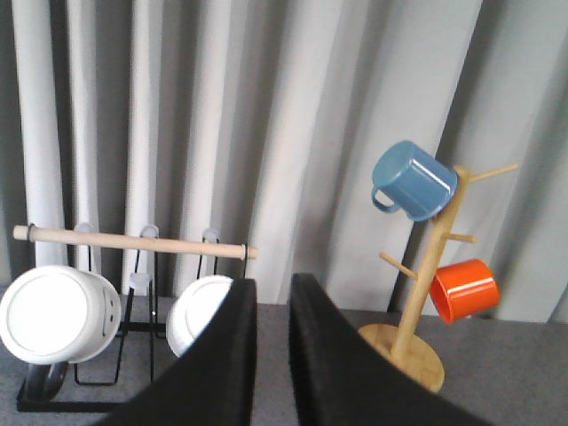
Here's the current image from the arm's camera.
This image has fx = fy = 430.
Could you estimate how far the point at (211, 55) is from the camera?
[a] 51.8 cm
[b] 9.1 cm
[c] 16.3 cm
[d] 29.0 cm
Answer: a
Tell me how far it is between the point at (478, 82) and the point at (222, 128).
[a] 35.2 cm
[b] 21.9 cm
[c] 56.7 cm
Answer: a
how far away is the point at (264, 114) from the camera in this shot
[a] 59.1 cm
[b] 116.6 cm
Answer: a
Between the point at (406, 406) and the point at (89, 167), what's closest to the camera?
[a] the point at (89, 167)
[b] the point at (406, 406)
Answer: b
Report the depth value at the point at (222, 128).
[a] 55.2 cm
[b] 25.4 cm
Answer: a
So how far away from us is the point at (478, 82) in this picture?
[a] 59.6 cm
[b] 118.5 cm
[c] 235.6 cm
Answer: a
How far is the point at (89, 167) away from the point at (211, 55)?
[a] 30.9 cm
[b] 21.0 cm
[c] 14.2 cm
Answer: b
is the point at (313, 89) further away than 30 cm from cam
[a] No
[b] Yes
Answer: b
